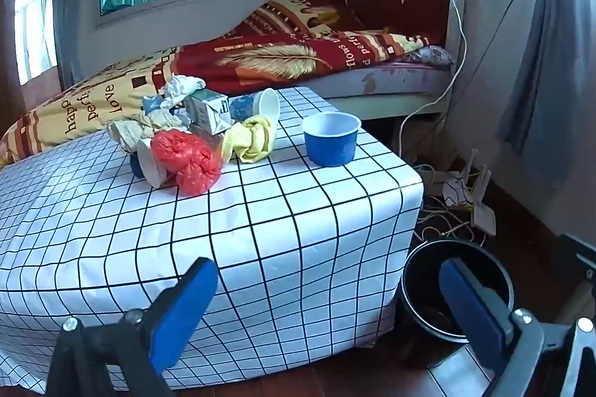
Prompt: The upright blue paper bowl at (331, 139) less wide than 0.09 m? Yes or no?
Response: yes

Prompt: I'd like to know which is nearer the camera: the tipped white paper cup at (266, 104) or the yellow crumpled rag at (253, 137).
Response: the yellow crumpled rag

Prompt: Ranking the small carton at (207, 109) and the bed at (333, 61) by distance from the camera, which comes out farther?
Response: the bed

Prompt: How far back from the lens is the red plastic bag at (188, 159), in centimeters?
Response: 29 cm

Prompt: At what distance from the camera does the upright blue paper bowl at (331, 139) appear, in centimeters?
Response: 33 cm

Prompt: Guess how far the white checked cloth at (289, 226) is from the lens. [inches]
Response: 11 in

